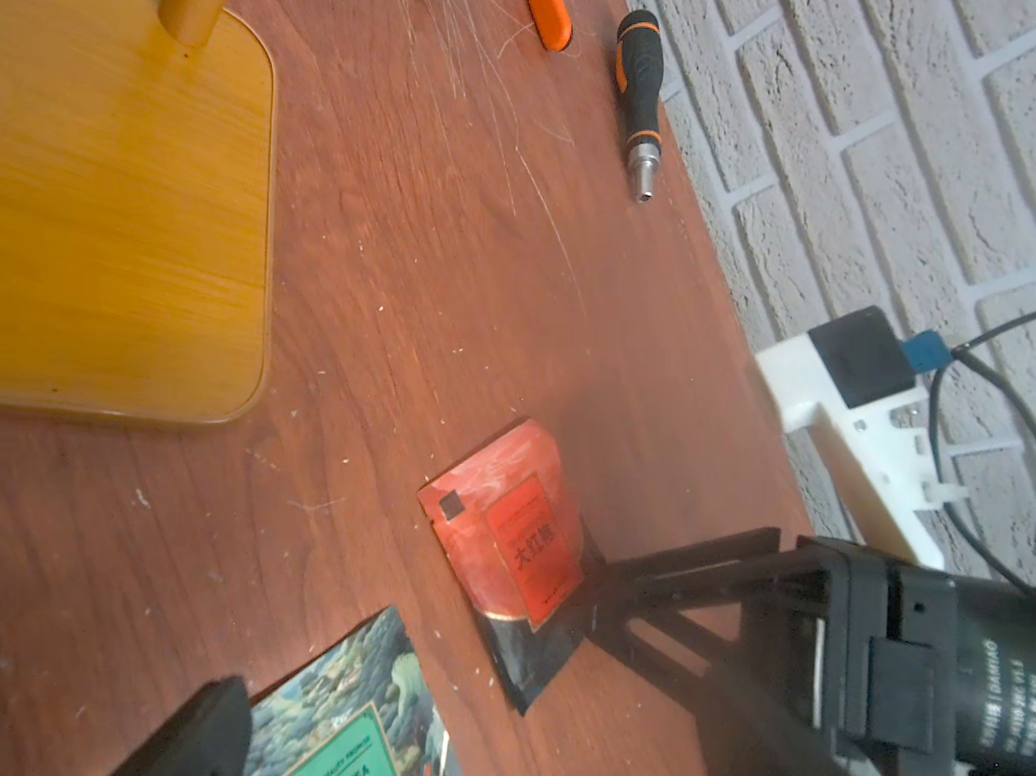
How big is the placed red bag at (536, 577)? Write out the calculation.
Physical span: about 9.1 cm
Edges: (478, 451), (571, 654)
Span in pixels = sqrt((571 - 478)^2 + (654 - 451)^2) = 223 px
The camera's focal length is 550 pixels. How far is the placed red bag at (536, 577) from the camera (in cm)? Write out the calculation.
Distance from the camera = focal length * physical span / span in pixels = 550 * 9.1 / 223 = 22.4 cm
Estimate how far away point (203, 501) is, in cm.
15.2
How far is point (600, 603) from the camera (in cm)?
23.8
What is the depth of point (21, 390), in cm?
12.5
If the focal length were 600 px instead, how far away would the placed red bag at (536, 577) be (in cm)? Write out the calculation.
Distance from the camera = focal length * physical span / span in pixels = 600 * 9.1 / 223 = 24.5 cm
